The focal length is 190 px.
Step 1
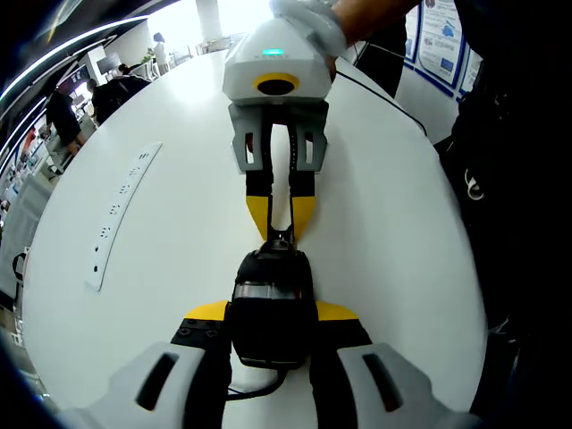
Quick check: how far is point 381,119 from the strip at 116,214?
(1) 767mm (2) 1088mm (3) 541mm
(3)
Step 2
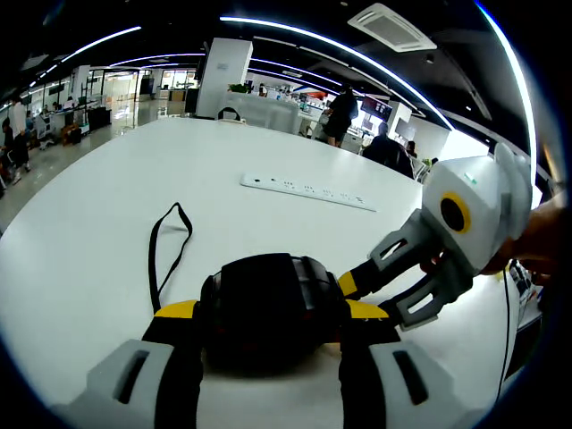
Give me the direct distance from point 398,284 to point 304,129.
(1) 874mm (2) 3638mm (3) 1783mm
(2)
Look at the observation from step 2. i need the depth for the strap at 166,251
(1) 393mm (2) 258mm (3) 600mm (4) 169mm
(4)
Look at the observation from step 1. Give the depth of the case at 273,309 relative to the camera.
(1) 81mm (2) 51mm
(1)
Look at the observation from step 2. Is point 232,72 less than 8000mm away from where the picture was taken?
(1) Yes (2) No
(1)
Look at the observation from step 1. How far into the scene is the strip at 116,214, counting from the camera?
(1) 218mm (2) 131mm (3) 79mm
(1)
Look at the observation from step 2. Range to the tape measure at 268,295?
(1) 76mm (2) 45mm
(1)
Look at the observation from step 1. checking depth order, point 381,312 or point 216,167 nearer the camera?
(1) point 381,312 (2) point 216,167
(1)
